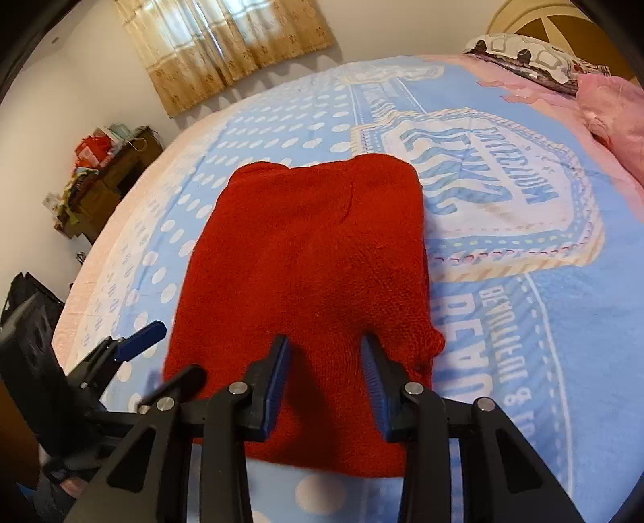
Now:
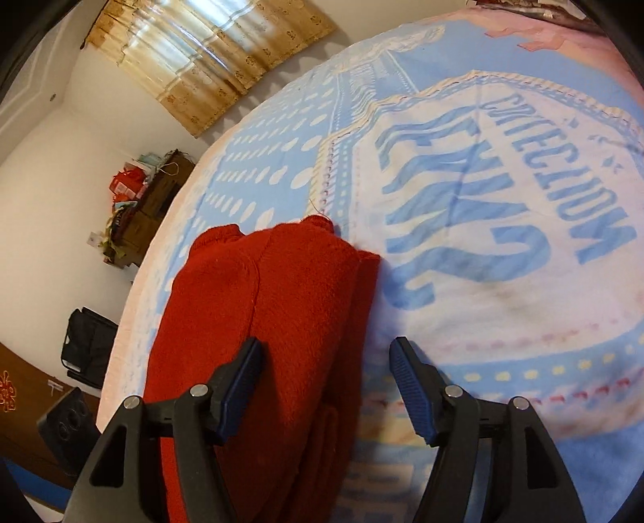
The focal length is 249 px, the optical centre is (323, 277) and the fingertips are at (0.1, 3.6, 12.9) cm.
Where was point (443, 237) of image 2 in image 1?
[457, 183]
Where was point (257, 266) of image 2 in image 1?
[350, 178]
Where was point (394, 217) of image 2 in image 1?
[422, 175]
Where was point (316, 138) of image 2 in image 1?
[345, 125]
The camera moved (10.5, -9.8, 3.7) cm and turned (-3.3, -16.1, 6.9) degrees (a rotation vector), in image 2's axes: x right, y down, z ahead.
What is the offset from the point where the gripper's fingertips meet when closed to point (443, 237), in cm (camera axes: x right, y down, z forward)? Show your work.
In image 1: (457, 183)
Lens distortion: too large to triangulate
Estimated depth ≈ 12.2 cm
Right of the camera ≈ 6.5 cm
Down from the camera ≈ -2.1 cm
Offset = (right, down, depth) - fingertips = (6.5, -2.1, 12.2) - (0.1, 3.6, 12.9) = (6.4, -5.7, -0.7) cm
If I closed now, would that point be between the fingertips? no
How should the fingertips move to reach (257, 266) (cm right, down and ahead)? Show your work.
In image 1: (350, 178)
Lens distortion: small
With the camera's turn undone = (350, 178) rotated by (3.3, 16.1, -6.9) degrees = (412, 146)
Parallax in x = 412 - 257 = 155 px
Pixels from centre = 412 - 323 = 89 px
Depth = (focal length × move right - pixels from centre × move ahead) / parallax = (249 × 10.5 - 89 × 3.7) / 155 = (2614.5 - 329.3) / 155 = 2285.2 / 155 = 14.7 cm
Right of the camera = (x - centre x) × depth / focal length = (257 - 323) × 14.7 / 249 = -3.9 cm
Down from the camera = (y - centre y) × depth / focal length = (266 - 277) × 14.7 / 249 = -0.6 cm
Offset = (right, down, depth) - fingertips = (-3.9, -0.6, 14.7) - (0.1, 3.6, 12.9) = (-4.0, -4.2, 1.8) cm
If I closed now, would that point be between the fingertips? no
